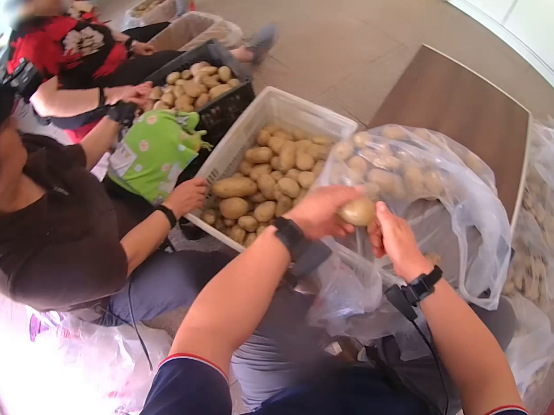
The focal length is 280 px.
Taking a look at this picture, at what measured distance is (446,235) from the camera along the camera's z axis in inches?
23.76

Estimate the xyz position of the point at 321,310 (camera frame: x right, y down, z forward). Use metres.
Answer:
(0.084, 0.204, 0.512)

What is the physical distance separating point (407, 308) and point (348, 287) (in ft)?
0.451

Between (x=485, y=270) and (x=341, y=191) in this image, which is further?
(x=485, y=270)

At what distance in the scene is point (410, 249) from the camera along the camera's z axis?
1.320 feet

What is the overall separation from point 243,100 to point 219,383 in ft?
2.771

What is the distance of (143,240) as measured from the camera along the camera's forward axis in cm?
54.5

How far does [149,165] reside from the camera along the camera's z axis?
670 mm

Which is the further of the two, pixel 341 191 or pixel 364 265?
pixel 364 265

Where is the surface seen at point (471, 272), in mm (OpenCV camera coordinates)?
(480, 156, 545)

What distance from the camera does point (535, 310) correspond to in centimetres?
57.6

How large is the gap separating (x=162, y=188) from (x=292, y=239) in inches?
19.32

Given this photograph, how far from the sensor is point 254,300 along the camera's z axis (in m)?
0.367

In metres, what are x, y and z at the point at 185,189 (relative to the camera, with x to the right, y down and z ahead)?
(-0.239, -0.048, 0.687)

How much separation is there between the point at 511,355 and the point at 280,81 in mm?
1465

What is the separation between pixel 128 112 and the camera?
65.1 centimetres

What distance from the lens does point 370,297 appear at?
564mm

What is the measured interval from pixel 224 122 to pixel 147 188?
363 millimetres

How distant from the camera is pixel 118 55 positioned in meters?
0.828

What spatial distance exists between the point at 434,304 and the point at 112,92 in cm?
103.2
